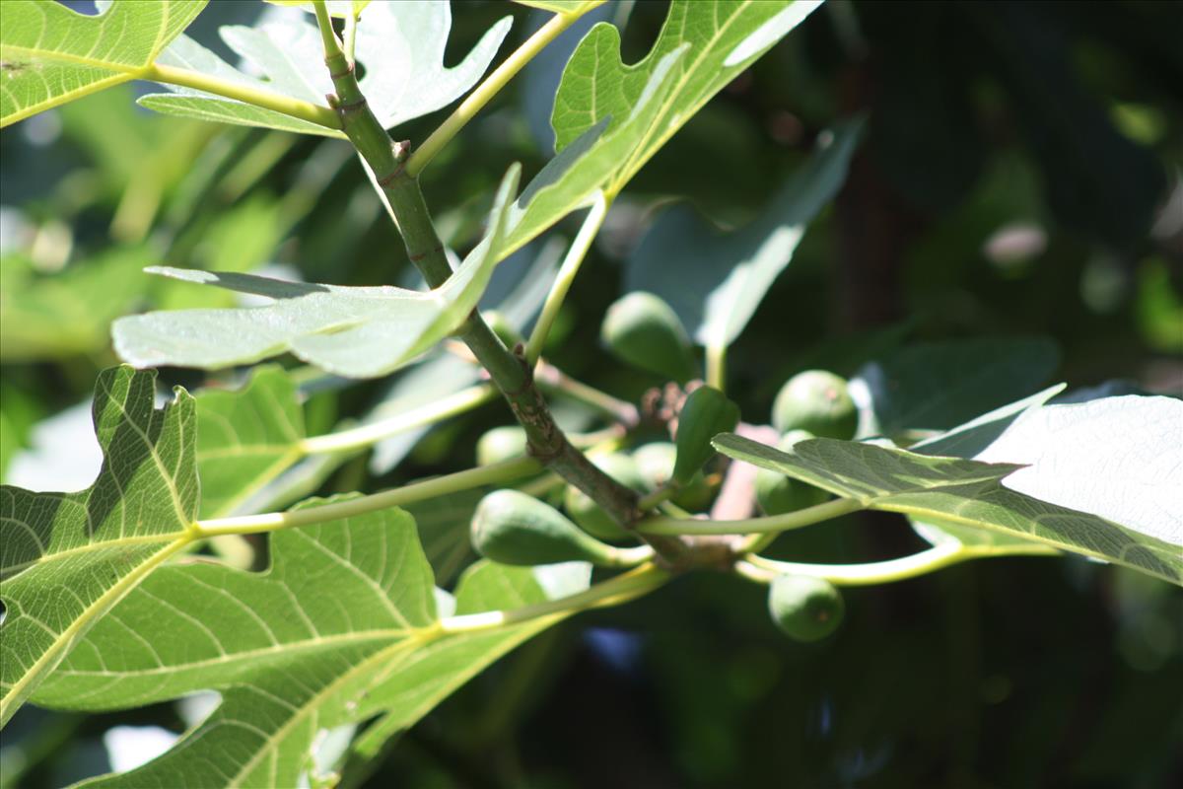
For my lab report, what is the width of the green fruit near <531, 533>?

0.8 inches

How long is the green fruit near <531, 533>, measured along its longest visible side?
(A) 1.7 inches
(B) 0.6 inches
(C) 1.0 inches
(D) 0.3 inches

A

